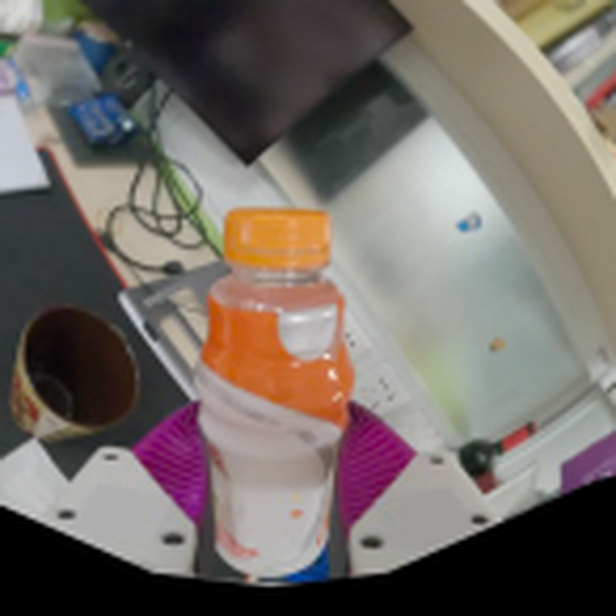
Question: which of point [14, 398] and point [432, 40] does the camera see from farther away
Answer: Point [432, 40].

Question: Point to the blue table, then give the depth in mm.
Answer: Not found.

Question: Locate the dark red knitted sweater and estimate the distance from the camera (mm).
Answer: Not in the image.

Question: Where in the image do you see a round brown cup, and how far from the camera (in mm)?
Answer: [78, 360], 250 mm

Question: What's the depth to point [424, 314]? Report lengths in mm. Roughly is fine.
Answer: 568 mm.

